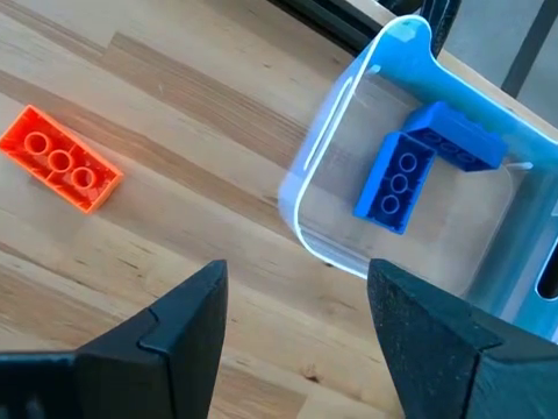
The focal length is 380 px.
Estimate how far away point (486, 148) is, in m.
0.262
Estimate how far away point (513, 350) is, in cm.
5.9
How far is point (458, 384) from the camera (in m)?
0.065
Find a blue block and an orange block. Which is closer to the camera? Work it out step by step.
Blue block: at (405, 158), depth ≈ 26.9 cm
Orange block: at (38, 144), depth ≈ 22.4 cm
Comparison: 22.4 < 26.9
Closer to the camera: orange block
